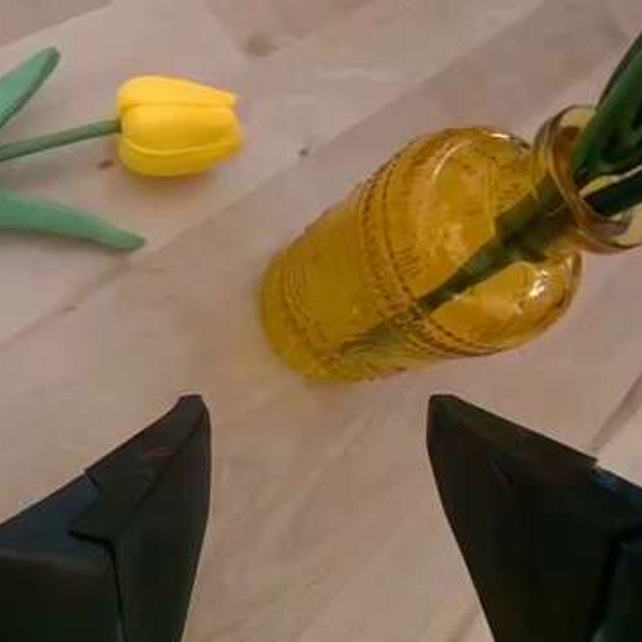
**Question:** How wide should I open the fingers to get around the yellow tulip, in inches? Answer in JSON.
**Answer:** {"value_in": 1.7}

**Question:** What's the depth of the yellow tulip in this frame, in inches? Answer in JSON.
**Answer:** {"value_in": 7.7}

